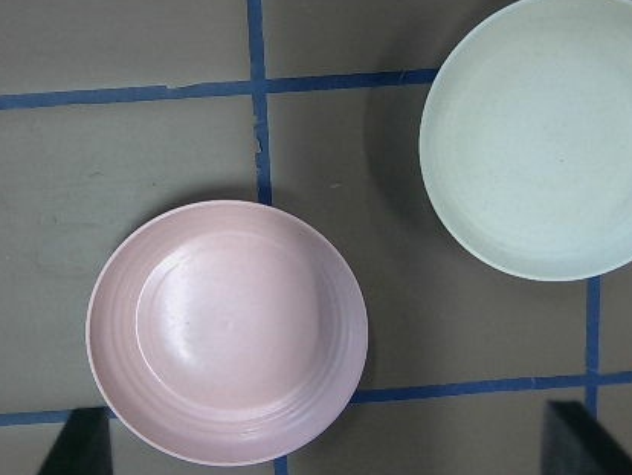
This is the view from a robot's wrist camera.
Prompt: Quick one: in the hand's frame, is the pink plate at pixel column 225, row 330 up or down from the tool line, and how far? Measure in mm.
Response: down by 105 millimetres

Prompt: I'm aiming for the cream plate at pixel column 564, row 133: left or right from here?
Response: right

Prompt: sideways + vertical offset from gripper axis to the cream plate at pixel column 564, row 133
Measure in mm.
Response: right by 200 millimetres / up by 44 millimetres

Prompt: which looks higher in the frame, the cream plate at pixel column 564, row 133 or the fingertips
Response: the cream plate at pixel column 564, row 133

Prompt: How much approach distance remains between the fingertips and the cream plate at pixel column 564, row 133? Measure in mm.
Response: 350 millimetres

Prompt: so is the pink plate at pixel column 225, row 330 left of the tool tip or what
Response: yes

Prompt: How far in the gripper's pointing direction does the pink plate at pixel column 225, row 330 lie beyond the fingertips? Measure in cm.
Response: 36.0 centimetres

